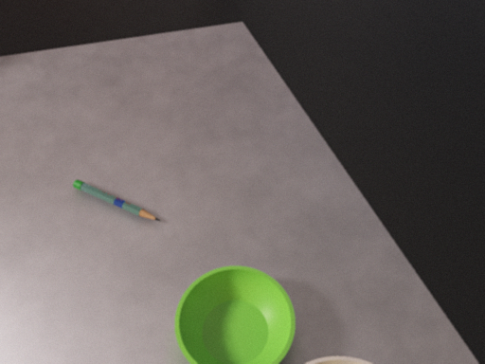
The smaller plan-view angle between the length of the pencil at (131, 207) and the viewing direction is 63 deg.
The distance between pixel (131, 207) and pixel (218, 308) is 13 centimetres.
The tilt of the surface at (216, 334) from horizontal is 0 deg.
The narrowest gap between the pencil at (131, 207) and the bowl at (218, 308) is 9 centimetres.
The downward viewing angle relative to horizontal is 47 deg.
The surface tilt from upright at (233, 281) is 34 deg.
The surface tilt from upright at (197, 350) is 42 deg.
